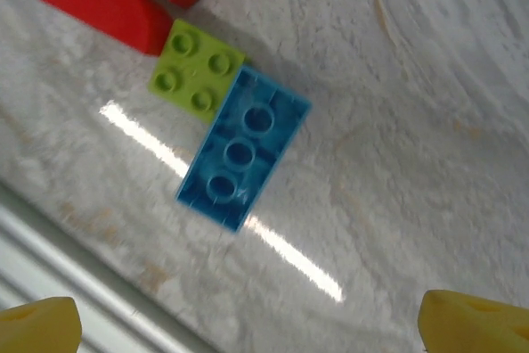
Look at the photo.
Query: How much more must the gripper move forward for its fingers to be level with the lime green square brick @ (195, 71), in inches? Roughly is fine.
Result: 3 inches.
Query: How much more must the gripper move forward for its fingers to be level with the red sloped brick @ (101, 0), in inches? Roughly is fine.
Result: 3 inches.
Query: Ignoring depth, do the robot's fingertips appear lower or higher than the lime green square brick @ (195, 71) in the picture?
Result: The robot's fingertips are lower in the picture.
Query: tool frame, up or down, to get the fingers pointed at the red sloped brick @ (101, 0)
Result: In the gripper's frame, pointing straight at the red sloped brick @ (101, 0) requires the gripper to move up.
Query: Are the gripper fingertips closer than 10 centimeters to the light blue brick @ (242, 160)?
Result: Yes
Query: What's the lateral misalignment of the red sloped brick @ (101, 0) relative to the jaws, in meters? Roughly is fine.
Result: Looks like 0.05 meters to the left.
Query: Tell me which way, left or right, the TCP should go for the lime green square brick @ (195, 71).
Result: For the lime green square brick @ (195, 71), it's left.
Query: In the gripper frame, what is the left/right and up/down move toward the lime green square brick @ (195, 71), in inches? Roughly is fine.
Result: To center the lime green square brick @ (195, 71) on the tool axis, the gripper moves 1 inch to the left and 2 inches up.
